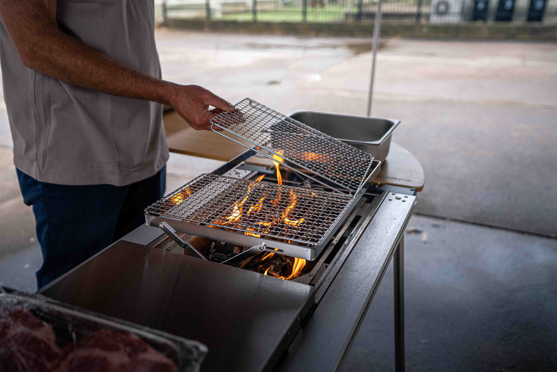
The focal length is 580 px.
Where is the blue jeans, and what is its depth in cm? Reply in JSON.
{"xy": [83, 218], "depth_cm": 137.3}
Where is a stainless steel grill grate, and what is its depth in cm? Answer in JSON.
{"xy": [255, 209], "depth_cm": 112.1}
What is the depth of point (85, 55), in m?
1.19
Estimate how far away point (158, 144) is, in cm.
146.0
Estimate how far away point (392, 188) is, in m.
1.42
